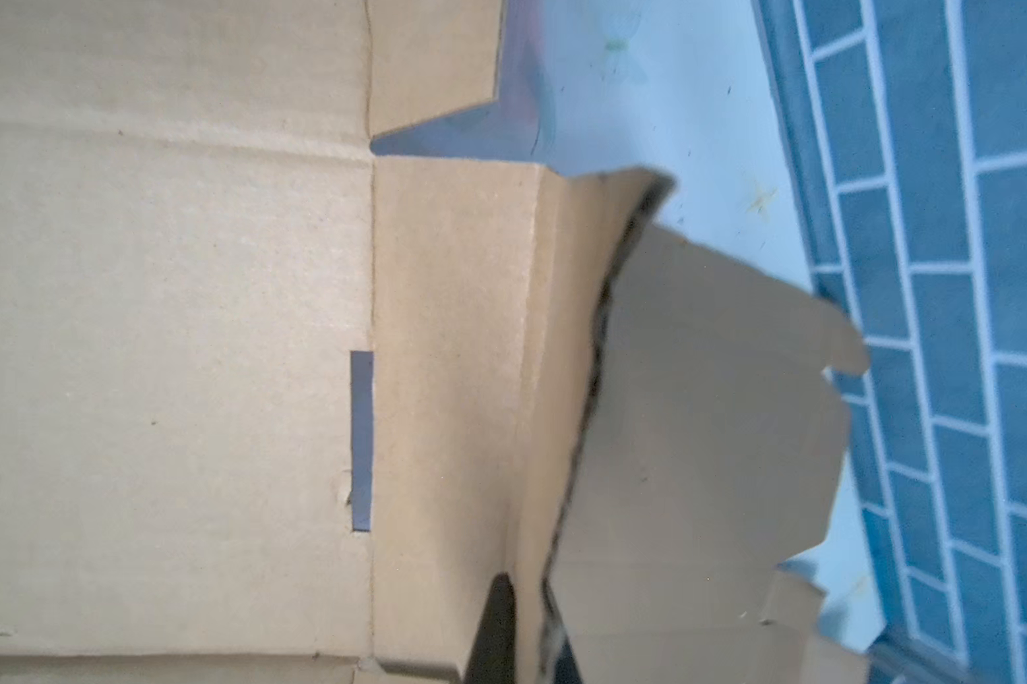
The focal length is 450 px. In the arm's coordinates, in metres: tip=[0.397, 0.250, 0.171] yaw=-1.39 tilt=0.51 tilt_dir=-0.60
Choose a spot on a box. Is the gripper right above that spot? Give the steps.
Box: pixel (149, 236)
Spot straight below the gripper: (398, 405)
Error right in the image ≈ -0.076 m
Error up in the image ≈ 0.073 m
Image right, in the arm's axes = (cos(yaw), sin(yaw)) = (cos(-1.39), sin(-1.39)) = (0.180, -0.984)
Image up, in the arm's axes = (-sin(yaw), cos(yaw)) = (0.984, 0.180)
Move = error right × image right + error up × image up = -0.076 × (0.180, -0.984) + 0.073 × (0.984, 0.180) = (0.058, 0.088) m
Goal = tip + move = (0.397, 0.250) + (0.058, 0.088) = (0.455, 0.338) m
Length of the move = √(0.058² + 0.088²) = 0.105 m
Lined up (within 0.02 m)? 0.105 ≥ 0.02, so no
